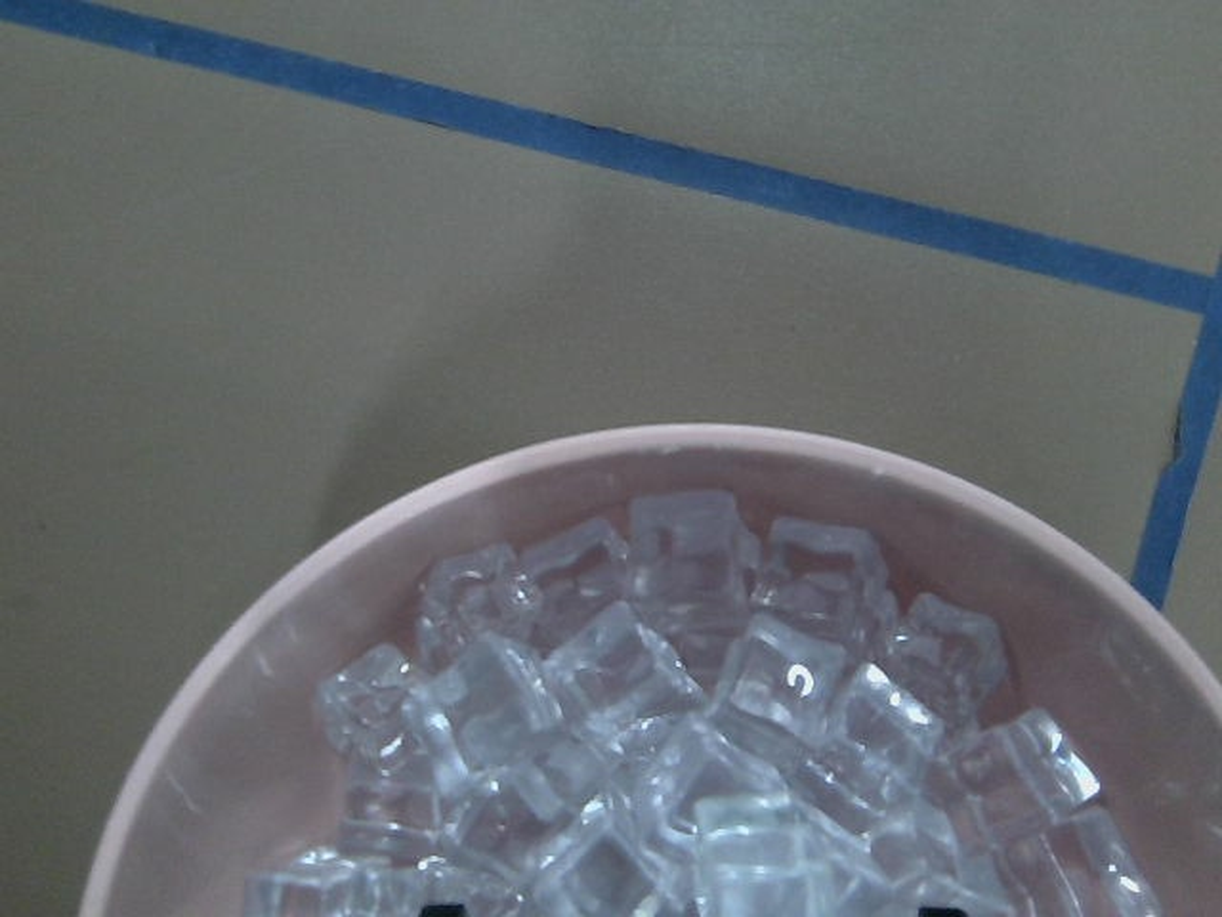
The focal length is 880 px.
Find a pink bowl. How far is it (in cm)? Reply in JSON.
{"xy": [231, 788], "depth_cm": 16.5}
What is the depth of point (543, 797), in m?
0.182
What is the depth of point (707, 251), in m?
0.232
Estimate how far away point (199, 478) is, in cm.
23.7
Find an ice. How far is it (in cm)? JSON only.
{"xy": [944, 650], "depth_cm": 18.6}
